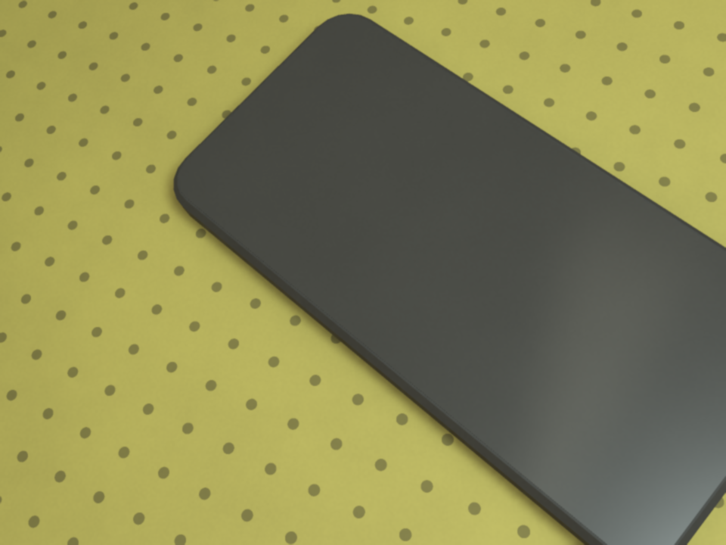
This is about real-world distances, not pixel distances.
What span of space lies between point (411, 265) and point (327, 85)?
0.179ft

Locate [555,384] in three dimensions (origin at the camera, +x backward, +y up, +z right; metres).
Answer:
(-0.182, -0.024, 0.041)

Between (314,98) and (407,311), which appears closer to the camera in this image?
(407,311)

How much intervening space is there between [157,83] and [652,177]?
0.435ft

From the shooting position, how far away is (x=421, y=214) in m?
0.20

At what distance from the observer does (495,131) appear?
207 millimetres

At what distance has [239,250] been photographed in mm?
206

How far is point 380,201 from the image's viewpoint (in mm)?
204

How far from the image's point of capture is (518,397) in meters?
0.18

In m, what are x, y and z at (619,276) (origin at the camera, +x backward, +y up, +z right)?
(-0.189, -0.001, 0.056)

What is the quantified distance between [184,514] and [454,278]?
0.261 feet

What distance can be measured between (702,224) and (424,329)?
2.75 inches

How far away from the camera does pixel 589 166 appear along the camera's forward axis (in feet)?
0.66

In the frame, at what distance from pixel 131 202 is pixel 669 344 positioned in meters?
0.14

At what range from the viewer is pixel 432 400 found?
18.5 cm

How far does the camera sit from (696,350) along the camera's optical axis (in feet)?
0.59

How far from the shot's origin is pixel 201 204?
21.1cm

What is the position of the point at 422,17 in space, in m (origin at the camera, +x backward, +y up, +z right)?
(-0.233, 0.069, 0.016)

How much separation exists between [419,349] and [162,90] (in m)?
0.10
